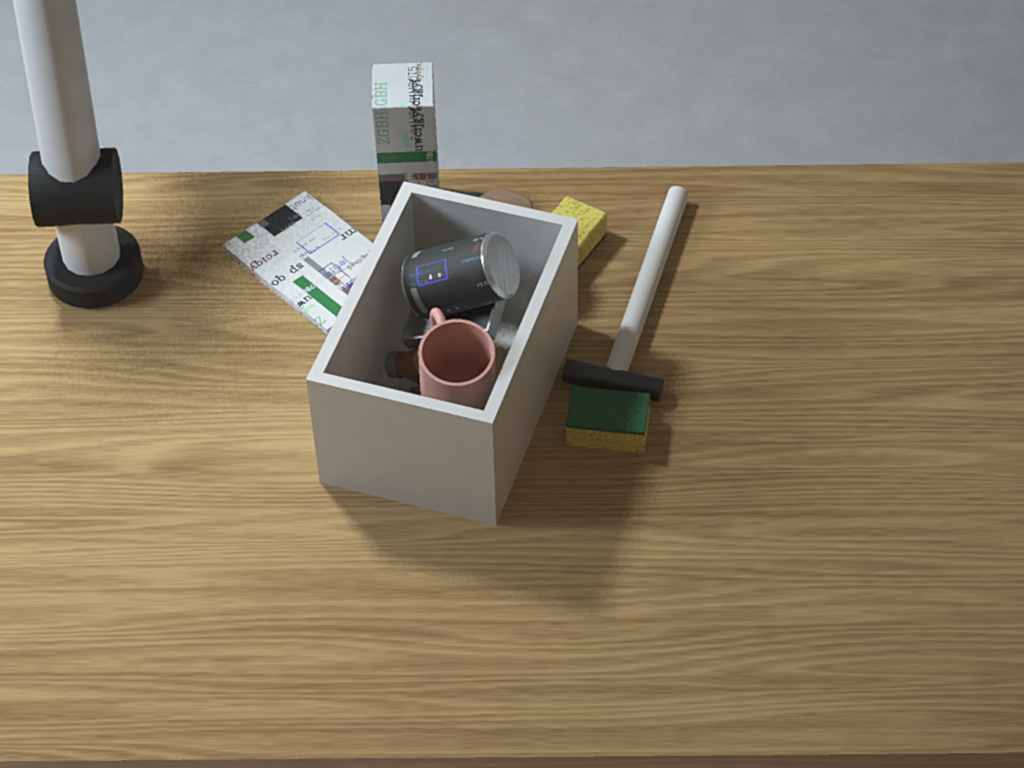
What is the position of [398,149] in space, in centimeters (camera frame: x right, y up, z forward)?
(-12.9, 26.7, 261.6)

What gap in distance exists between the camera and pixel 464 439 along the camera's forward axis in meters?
2.340

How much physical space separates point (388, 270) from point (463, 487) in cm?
26.6

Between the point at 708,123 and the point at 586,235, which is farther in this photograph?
the point at 708,123

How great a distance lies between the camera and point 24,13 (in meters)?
2.407

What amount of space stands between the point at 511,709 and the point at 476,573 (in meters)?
0.171

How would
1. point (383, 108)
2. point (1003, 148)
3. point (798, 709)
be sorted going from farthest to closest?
point (1003, 148) → point (383, 108) → point (798, 709)

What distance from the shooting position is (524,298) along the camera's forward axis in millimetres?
2595

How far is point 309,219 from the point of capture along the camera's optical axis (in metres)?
2.721

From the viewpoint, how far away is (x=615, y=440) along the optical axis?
2484mm

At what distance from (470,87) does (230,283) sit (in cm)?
121.8

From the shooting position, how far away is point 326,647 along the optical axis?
2.338 metres

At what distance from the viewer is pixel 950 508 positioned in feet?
8.005

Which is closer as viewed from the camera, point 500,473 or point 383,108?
point 500,473

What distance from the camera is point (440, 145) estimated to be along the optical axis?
12.178 ft

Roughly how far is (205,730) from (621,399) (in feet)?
1.895

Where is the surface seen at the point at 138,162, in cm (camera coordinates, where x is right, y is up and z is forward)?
(-60.1, 35.6, 369.8)
